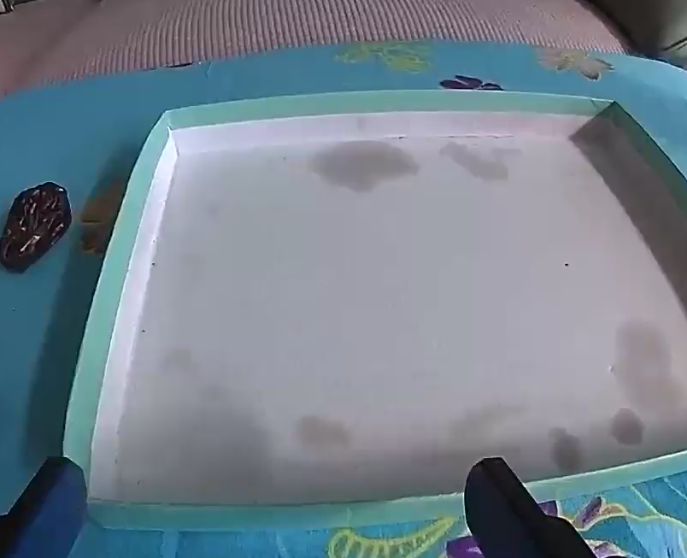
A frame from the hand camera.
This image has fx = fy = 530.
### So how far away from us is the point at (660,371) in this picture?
It's about 7.6 inches away.

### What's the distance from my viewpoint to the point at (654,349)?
Somewhere near 7.9 inches.

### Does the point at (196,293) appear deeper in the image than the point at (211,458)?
Yes

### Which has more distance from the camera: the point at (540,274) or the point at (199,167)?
Farther: the point at (199,167)

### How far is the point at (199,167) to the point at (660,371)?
Roughly 10.3 inches in a straight line.

